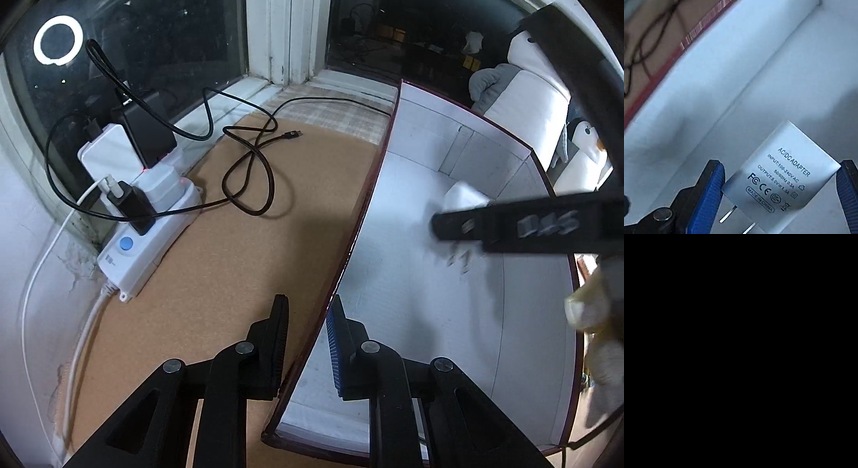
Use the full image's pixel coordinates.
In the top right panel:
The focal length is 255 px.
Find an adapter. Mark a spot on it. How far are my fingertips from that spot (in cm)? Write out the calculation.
Where the fingertips would meet: at (781, 170), depth ~ 12.9 cm
Adapter: at (781, 181), depth ~ 10.6 cm
Ahead = object depth - fingertip depth = 10.6 - 12.9 = -2.3 cm
Right of the fingertips ~ 0.0 cm
Down from the fingertips ~ -0.2 cm
Distance = sqrt(ahead**2 + right**2 + down**2) = sqrt((-2.3)**2 + 0.0**2 + (-0.2)**2) = 2.3 cm
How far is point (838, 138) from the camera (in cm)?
19.5
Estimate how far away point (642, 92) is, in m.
0.119
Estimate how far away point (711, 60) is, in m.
0.151
